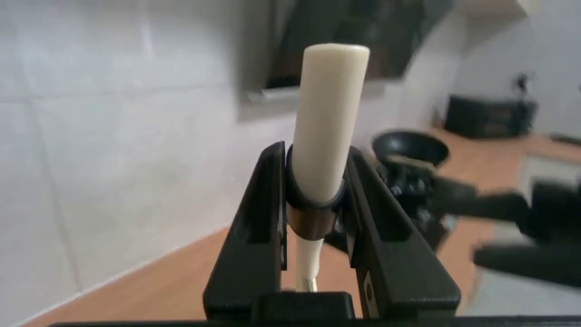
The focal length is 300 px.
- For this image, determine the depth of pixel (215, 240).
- Somewhere near 31.7 inches.
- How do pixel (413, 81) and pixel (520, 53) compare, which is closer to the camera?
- It looks like pixel (413, 81) is nearer.
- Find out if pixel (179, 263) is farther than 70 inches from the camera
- no
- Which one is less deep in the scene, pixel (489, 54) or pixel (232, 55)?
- That's pixel (232, 55).
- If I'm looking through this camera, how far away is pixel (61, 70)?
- Roughly 19.5 inches from the viewpoint.
